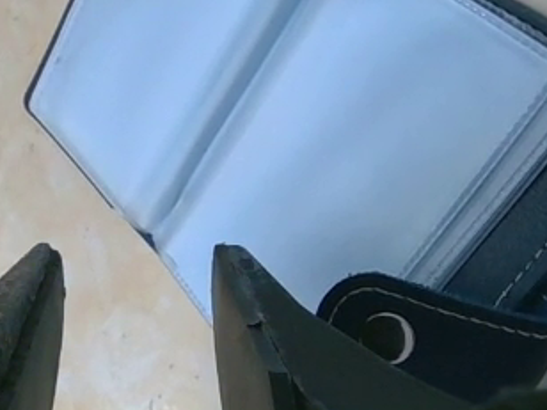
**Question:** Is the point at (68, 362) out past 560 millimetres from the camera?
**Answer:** no

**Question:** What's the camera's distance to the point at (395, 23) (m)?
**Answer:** 0.168 metres.

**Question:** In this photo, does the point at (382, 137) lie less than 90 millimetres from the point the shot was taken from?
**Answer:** no

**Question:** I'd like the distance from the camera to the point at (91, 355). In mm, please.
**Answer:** 234 millimetres, roughly.

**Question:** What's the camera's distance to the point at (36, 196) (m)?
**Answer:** I'd say 0.252 metres.

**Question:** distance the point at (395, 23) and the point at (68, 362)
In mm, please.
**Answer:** ~145 millimetres

